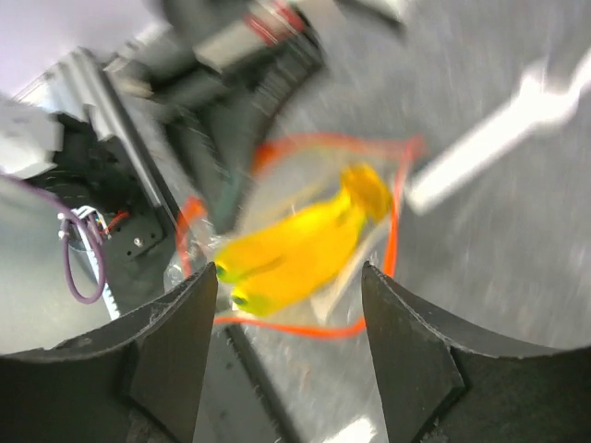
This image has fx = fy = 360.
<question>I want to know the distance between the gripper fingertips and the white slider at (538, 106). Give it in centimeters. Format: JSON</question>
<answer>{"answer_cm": 36.8}</answer>
